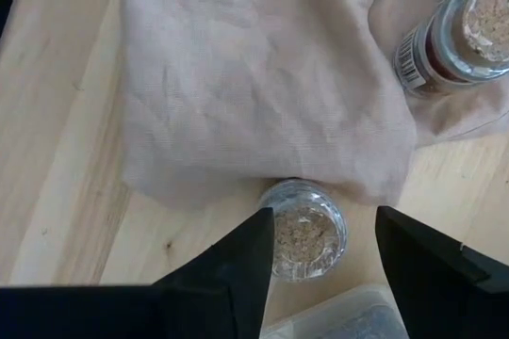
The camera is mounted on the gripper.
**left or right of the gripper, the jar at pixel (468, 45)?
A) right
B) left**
A) right

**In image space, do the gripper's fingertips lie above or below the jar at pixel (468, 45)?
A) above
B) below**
B) below

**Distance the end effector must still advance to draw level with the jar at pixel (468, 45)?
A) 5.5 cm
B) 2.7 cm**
B) 2.7 cm

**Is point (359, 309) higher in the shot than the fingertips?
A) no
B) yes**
A) no

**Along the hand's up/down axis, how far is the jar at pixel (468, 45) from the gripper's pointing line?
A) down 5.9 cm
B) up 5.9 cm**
B) up 5.9 cm

